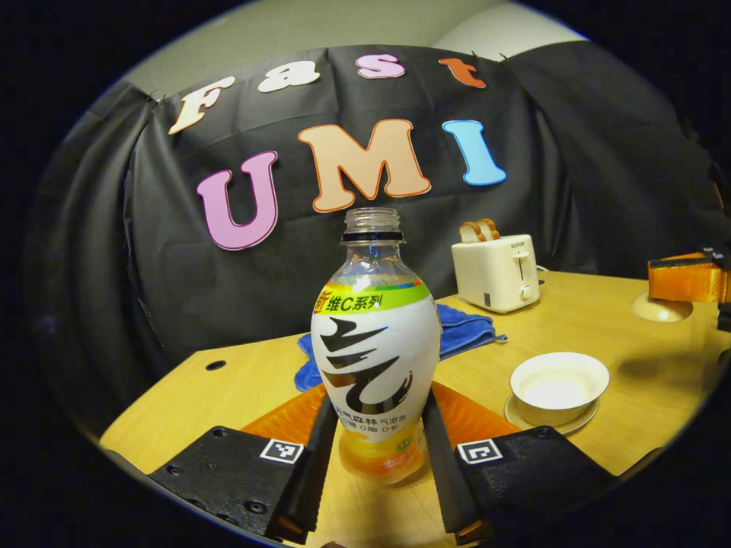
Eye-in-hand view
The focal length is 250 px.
What's the camera depth reading for the point at <226, 152>? Answer in a sentence. The photo places the point at <226, 152> at a depth of 60.6 cm.
dist the point at <429, 112> to the point at <226, 152>? Answer in a sentence. The straight-line distance between the point at <429, 112> and the point at <226, 152> is 72.8 cm.
The point at <281, 397> is how far from the camera? Answer in a sentence. By my estimate, the point at <281, 397> is 29.1 cm from the camera.
What distance separates the point at <311, 157> from the camera? Answer in a sentence. The distance from the camera to the point at <311, 157> comes out to 64.1 cm.
At what distance from the camera does the point at <205, 417> appear? Answer in a sentence. The range from the camera to the point at <205, 417> is 23.4 cm.
Need to know if the point at <429, 112> is further from the camera than the point at <543, 318>. Reply YES or NO. YES
What is the distance between the point at <205, 417> and the point at <311, 157>, measured point to point? Answer in a sentence. The point at <205, 417> and the point at <311, 157> sit about 74.7 cm from each other.
